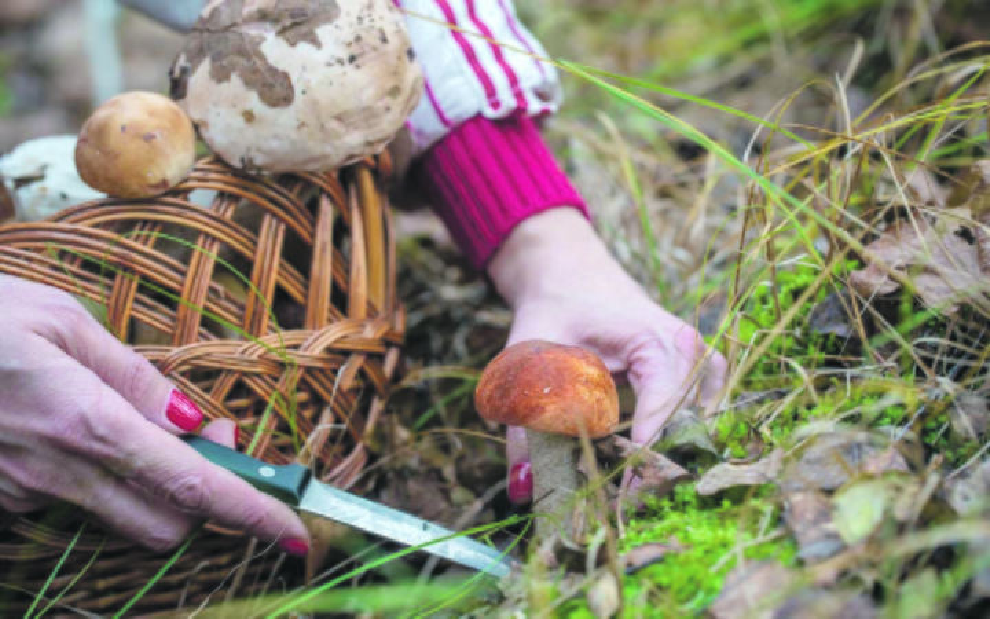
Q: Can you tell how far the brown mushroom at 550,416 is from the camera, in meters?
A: 0.369 metres
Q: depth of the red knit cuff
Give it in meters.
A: 0.533 metres
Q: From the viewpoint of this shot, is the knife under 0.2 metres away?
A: Nope
